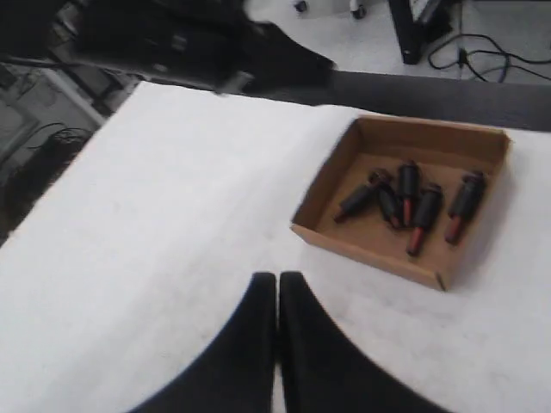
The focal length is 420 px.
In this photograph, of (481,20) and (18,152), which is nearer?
(481,20)

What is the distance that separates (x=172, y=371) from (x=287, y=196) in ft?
0.734

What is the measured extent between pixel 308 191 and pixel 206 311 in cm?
17.1

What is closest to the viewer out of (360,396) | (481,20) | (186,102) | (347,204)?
(360,396)

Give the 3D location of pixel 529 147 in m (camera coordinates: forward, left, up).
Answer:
(0.405, -0.242, 0.038)

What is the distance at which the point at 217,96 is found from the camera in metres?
0.684

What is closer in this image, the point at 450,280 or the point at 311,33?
the point at 450,280

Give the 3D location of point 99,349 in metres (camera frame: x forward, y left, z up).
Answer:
(0.490, 0.204, -0.187)

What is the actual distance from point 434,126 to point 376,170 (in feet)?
0.231

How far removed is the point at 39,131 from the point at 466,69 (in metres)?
2.439

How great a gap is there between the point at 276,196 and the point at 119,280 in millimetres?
230

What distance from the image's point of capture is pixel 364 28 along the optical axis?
178.9cm

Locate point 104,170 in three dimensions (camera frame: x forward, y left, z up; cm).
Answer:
(70.2, 28.5, 2.8)

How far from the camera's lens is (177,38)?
0.267m

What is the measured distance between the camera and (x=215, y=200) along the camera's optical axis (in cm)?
54.9

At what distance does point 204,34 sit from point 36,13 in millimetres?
94

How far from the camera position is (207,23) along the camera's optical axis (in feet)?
0.891

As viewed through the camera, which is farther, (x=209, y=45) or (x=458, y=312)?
(x=458, y=312)

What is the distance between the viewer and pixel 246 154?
1.882 feet

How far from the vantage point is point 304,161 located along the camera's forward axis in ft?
1.707

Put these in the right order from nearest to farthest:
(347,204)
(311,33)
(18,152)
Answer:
(347,204)
(311,33)
(18,152)

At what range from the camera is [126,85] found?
2.434m

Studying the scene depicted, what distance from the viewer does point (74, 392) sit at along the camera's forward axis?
1.547ft
